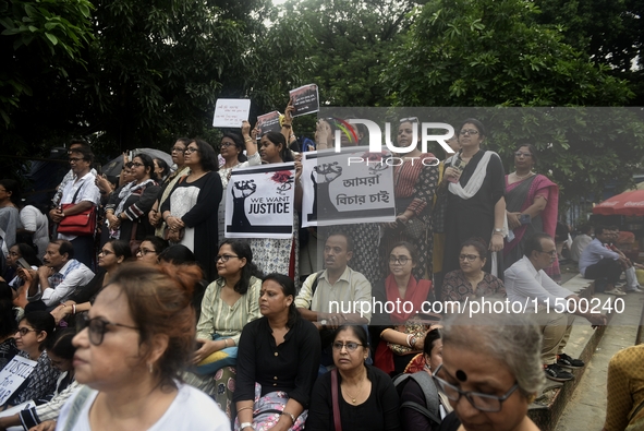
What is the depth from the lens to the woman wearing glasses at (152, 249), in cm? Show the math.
Edge pixels: (158, 236), (145, 262)
True span parallel to the image plane ≈ 24.9 cm
Span in the image = √((158 − 145)² + (262 − 236)²) = 29 px
Focal length ≈ 560 px
Distance = focal length × true span ÷ span in the image = 560 × 24.9 ÷ 29 = 480.8 cm
